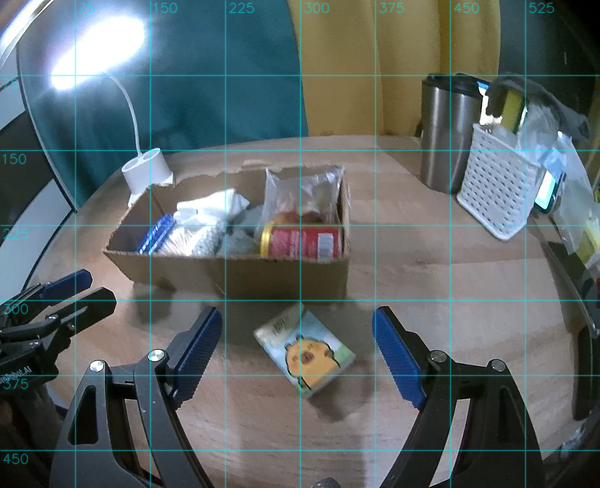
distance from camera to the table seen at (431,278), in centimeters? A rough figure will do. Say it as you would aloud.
Twenty centimetres.
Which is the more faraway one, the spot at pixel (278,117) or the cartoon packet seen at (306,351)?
The spot at pixel (278,117).
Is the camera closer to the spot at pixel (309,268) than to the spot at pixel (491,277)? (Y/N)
Y.
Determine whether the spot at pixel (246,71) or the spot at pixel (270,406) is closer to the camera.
The spot at pixel (270,406).
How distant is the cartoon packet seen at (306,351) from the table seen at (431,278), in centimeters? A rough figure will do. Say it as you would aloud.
Fourteen centimetres.
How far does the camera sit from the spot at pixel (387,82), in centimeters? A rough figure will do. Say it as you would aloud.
Thirty-four centimetres.
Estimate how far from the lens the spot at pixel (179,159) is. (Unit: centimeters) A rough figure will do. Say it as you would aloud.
Forty-eight centimetres.
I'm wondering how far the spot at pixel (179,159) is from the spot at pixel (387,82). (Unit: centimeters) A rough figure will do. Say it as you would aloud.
Fifty centimetres.
